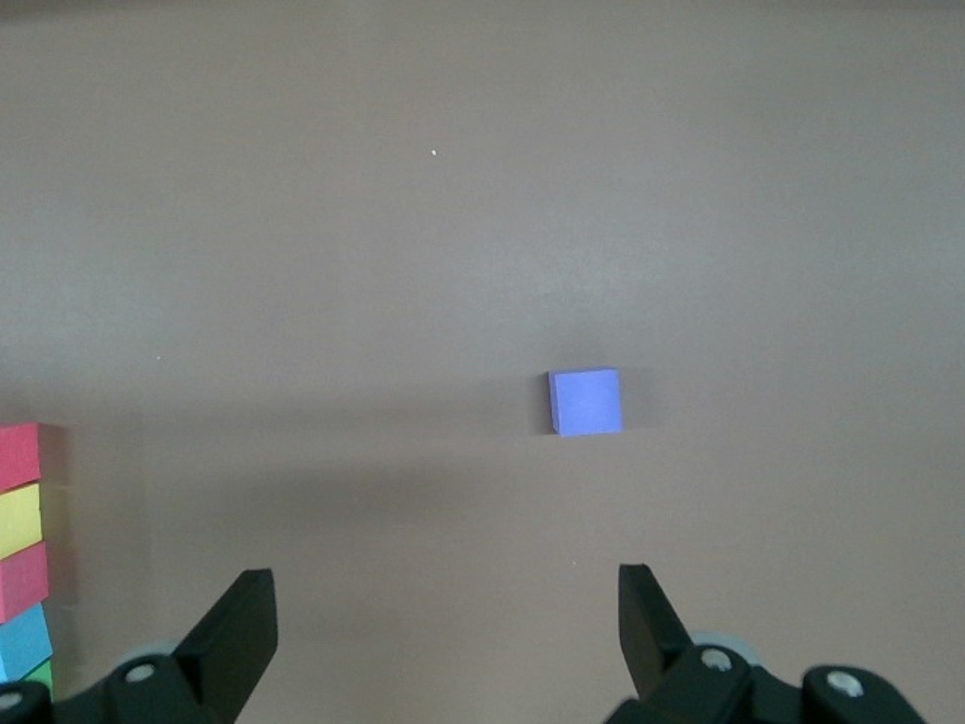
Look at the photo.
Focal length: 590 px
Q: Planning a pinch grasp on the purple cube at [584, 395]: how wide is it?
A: 66 millimeters
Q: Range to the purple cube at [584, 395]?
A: 552 millimeters
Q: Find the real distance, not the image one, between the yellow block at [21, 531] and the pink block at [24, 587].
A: 57 millimeters
